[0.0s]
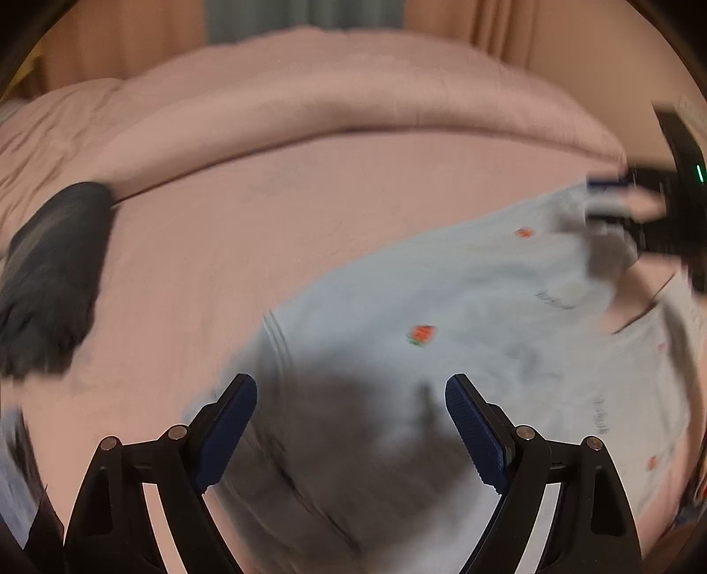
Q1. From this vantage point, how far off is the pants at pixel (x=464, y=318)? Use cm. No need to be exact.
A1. 16 cm

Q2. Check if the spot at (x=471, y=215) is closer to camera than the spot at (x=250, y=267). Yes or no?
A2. no

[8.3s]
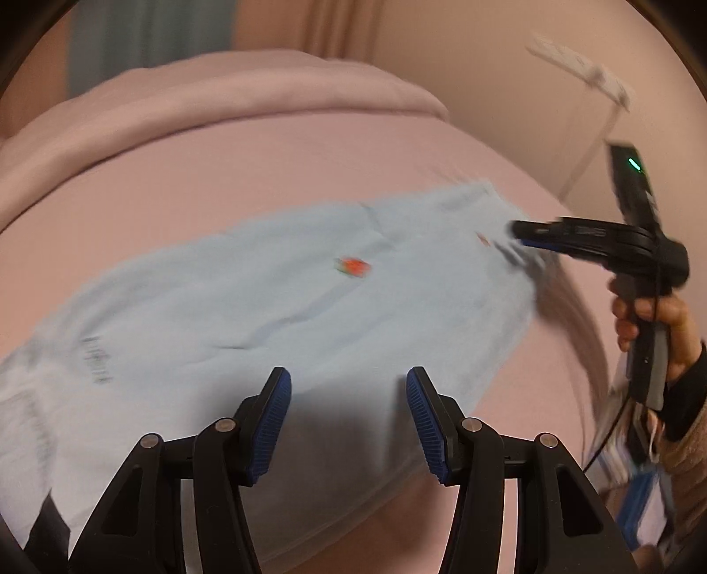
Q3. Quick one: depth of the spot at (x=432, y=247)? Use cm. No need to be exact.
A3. 21 cm

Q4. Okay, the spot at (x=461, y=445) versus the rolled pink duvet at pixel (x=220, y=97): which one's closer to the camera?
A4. the spot at (x=461, y=445)

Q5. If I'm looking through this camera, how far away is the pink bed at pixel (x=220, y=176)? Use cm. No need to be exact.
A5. 21 cm

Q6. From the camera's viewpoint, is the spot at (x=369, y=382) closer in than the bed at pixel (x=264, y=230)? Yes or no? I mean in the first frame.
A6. yes

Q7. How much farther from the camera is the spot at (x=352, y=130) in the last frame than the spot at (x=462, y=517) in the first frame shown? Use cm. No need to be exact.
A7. 23 cm

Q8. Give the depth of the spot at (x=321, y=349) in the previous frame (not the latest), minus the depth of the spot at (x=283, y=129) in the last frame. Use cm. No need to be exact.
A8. -16 cm

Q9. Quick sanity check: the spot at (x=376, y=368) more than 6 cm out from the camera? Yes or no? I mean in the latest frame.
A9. yes

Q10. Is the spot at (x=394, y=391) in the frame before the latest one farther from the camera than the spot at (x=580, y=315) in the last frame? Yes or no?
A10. no

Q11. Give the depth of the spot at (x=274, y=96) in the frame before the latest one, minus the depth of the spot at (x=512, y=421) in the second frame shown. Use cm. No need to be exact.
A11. 9 cm

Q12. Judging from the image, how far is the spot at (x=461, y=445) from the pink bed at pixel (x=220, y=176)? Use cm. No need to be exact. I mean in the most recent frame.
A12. 26 cm

